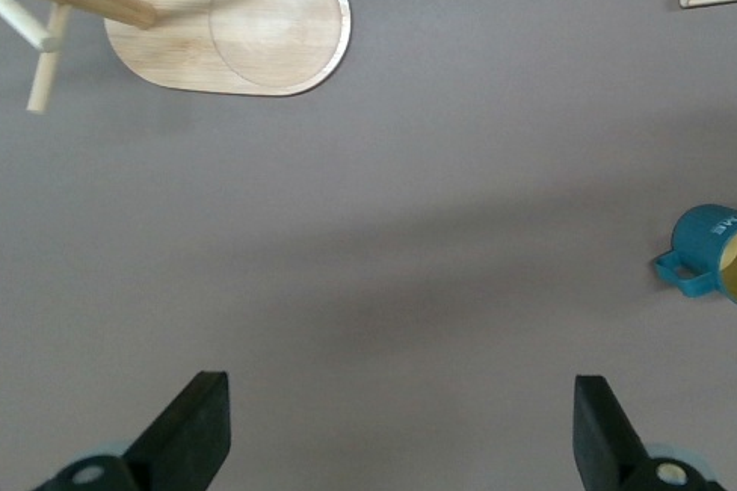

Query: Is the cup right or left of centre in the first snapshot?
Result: right
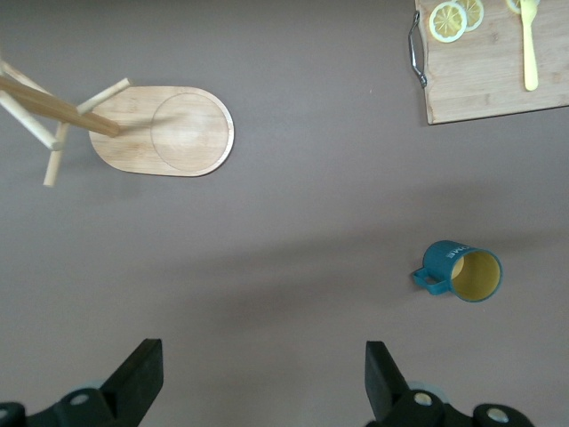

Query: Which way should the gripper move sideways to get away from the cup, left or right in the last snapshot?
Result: left
